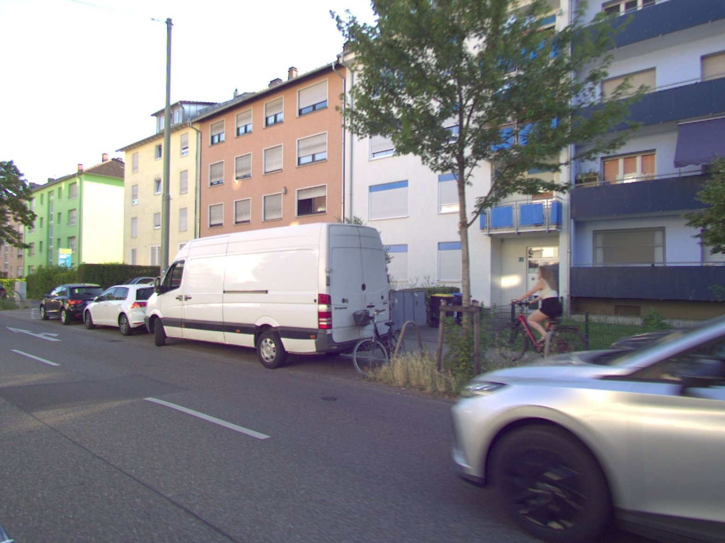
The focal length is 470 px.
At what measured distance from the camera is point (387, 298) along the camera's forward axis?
8980 millimetres

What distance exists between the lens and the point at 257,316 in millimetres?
8745

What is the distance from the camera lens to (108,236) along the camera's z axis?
4672 centimetres

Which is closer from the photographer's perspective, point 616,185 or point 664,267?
point 664,267

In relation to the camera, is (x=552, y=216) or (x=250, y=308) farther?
(x=552, y=216)

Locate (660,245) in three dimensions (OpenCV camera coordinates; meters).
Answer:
(9.92, -0.85, 16.24)

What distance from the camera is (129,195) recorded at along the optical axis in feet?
128

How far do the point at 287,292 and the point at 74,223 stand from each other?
4828cm

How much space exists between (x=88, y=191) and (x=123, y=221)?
439 centimetres

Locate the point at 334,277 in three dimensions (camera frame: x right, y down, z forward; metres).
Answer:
(-0.48, 0.09, 7.88)

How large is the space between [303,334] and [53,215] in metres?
54.1

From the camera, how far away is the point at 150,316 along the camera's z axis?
11.4 m

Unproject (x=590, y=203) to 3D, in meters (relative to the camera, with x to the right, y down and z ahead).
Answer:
(7.80, -2.26, 16.53)

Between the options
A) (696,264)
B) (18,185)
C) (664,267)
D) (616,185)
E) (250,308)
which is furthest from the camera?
(18,185)

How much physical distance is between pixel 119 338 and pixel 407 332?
32.4 feet

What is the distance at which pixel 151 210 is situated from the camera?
1434 inches

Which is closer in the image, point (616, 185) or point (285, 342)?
point (285, 342)

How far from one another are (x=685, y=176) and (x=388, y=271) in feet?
40.7

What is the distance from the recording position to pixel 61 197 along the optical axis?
163ft

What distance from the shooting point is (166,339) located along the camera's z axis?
10975 millimetres

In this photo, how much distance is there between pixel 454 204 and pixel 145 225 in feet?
90.2

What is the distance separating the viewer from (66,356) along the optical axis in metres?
9.69

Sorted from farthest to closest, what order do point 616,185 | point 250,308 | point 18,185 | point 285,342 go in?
1. point 18,185
2. point 616,185
3. point 250,308
4. point 285,342
